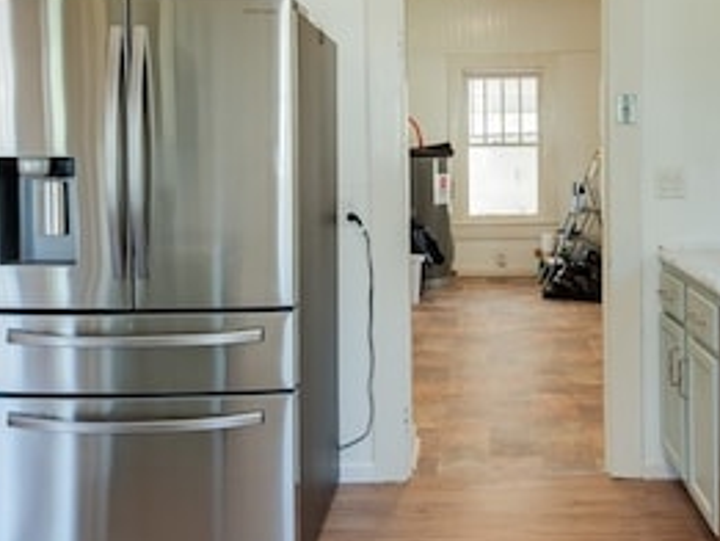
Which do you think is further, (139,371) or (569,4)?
(569,4)

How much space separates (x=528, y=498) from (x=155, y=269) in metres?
1.69

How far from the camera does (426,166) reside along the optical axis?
9.56 meters

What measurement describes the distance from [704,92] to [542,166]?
6.38 m

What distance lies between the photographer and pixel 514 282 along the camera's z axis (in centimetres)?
986

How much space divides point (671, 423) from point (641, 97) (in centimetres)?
121

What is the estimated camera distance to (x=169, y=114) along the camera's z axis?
2.86 metres

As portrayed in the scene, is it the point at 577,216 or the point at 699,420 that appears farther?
the point at 577,216

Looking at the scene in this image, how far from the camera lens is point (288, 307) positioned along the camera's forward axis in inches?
114

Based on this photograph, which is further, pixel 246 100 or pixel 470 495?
pixel 470 495

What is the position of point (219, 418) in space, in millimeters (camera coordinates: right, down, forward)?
(-381, 407, 2917)

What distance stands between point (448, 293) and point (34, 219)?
21.5ft

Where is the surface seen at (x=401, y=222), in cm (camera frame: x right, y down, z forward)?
(17, -19, 396)

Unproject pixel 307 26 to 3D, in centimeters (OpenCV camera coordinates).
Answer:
(-15, -73, 311)

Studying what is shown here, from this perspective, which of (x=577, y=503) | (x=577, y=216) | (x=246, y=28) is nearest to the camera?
(x=246, y=28)

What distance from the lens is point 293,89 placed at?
2.87 meters

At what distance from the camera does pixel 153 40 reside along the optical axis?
2840mm

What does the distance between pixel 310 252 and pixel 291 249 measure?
301mm

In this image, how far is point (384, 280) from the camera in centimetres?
397

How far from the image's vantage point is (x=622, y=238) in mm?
3826

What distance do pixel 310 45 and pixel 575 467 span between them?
202 centimetres

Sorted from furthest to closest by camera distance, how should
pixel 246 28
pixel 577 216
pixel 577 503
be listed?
pixel 577 216 > pixel 577 503 > pixel 246 28

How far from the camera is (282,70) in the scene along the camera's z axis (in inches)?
112
